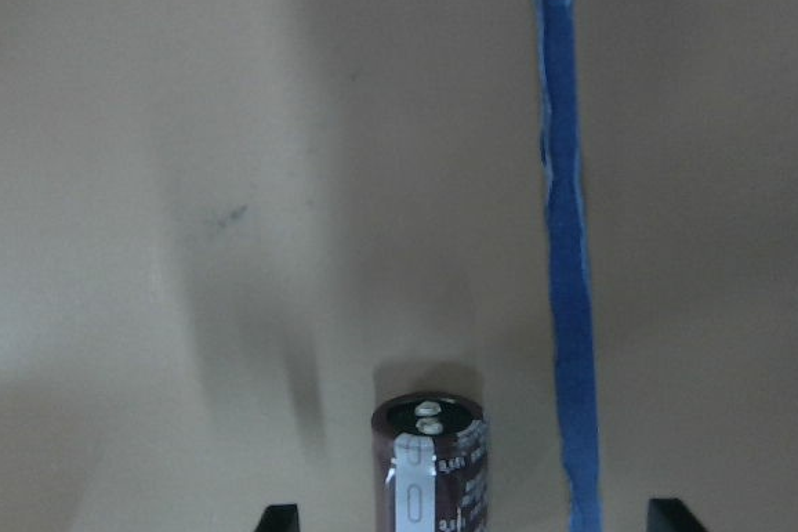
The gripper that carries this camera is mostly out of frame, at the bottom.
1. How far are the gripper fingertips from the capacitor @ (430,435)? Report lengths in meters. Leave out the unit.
0.026
